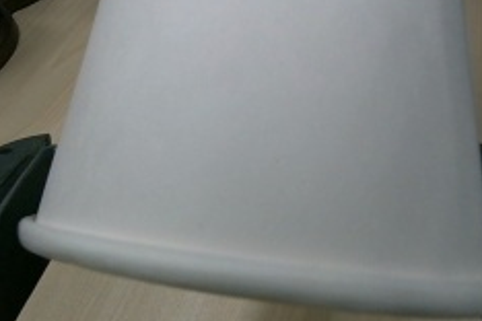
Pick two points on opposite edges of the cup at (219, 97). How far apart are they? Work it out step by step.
Real size ≈ 6.4 cm
Opposite edges: (73, 97), (472, 97)
Apparent size = 472 − 73 = 399 px
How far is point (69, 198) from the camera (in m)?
0.068
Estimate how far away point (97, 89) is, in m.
0.072
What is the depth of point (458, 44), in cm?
6.8
